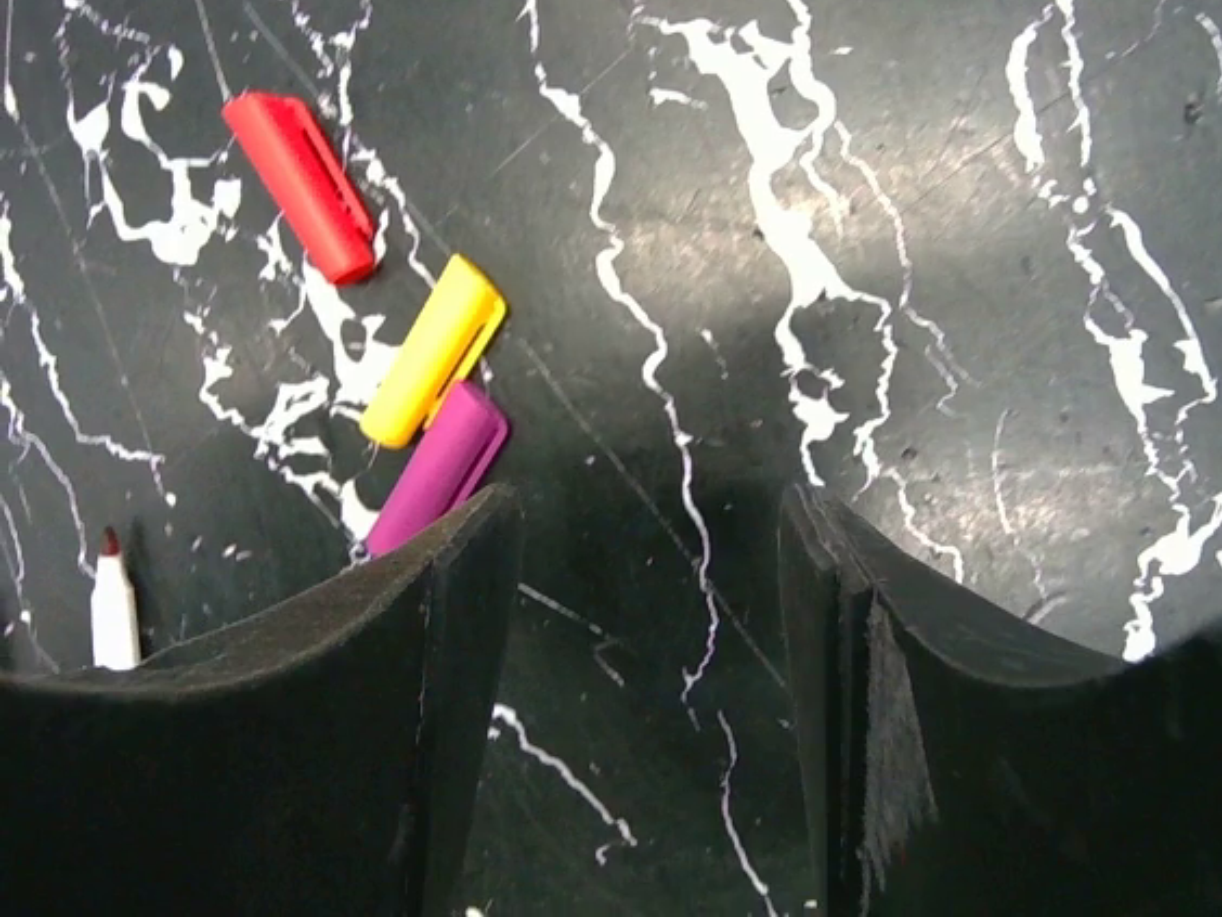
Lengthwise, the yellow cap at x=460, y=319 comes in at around 4 cm.
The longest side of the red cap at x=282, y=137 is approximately 4 cm.
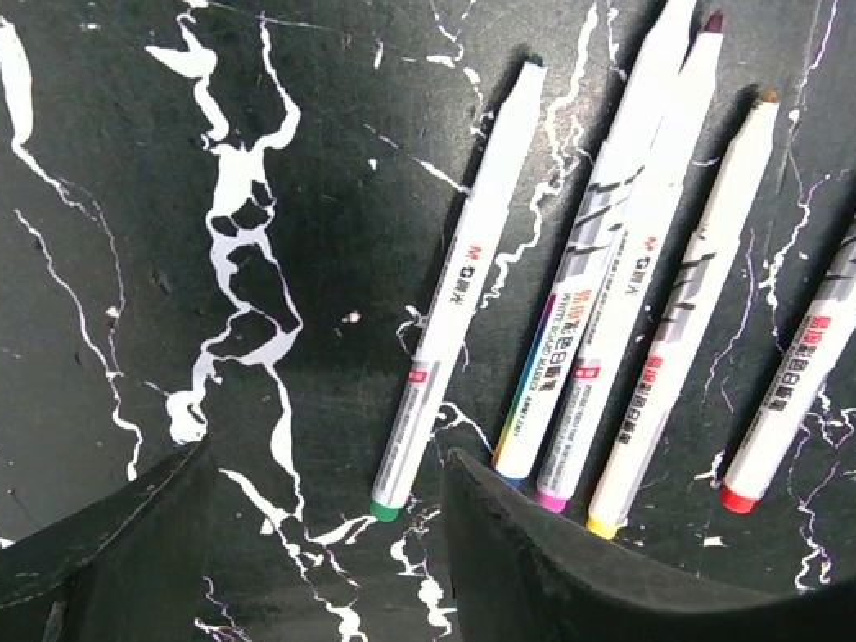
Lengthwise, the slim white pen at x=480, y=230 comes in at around 13 cm.
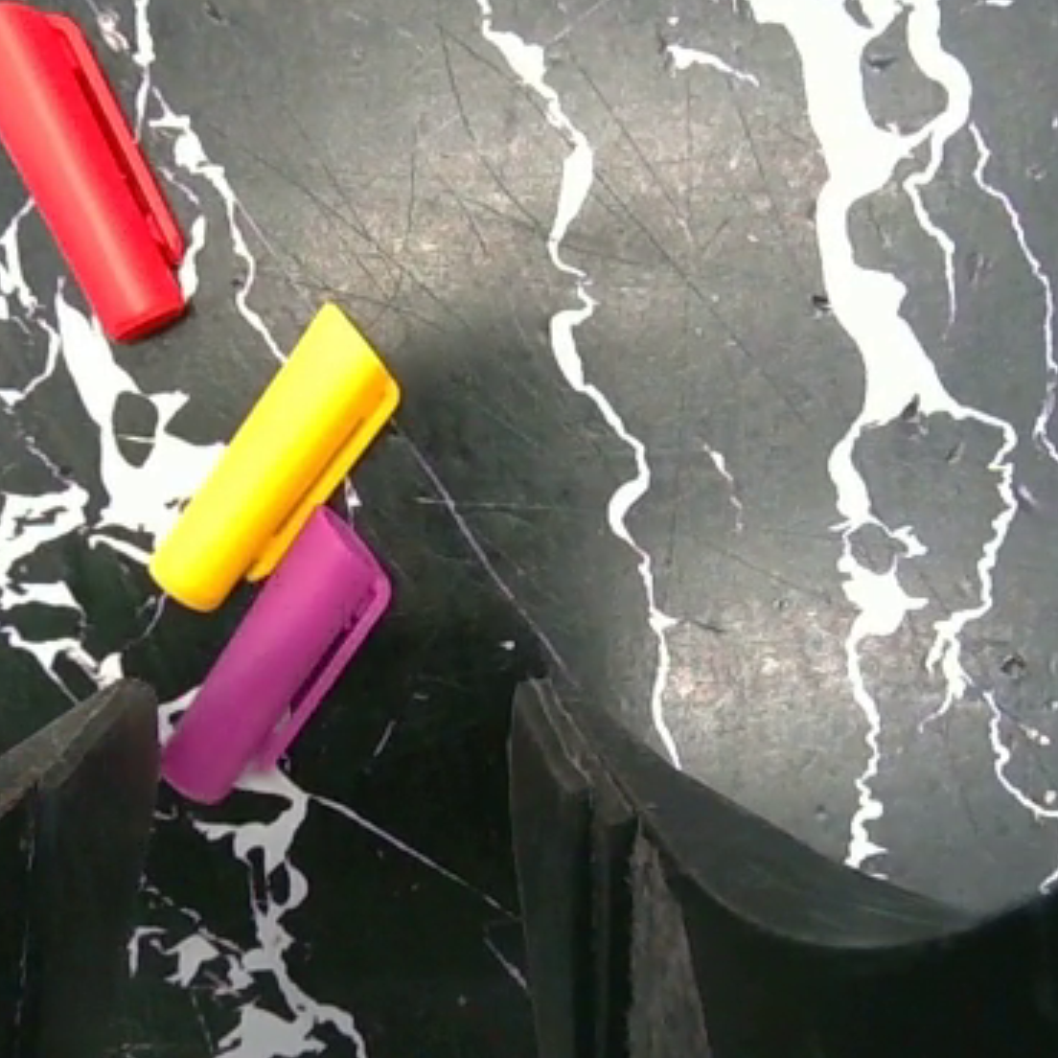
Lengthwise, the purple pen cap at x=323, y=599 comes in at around 4 cm.
